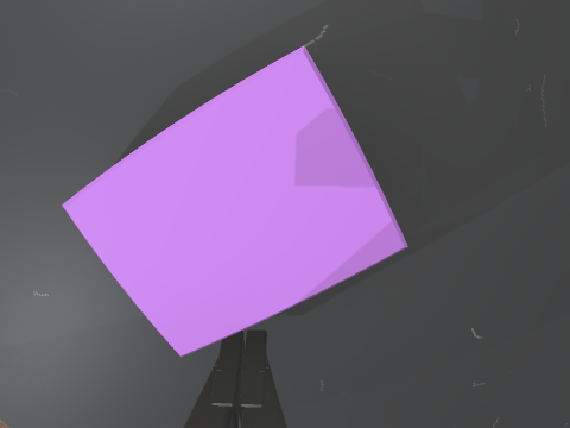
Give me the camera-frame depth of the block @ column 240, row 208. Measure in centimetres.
8.8
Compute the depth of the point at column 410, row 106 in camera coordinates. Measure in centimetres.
11.1
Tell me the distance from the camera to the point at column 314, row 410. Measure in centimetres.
15.4
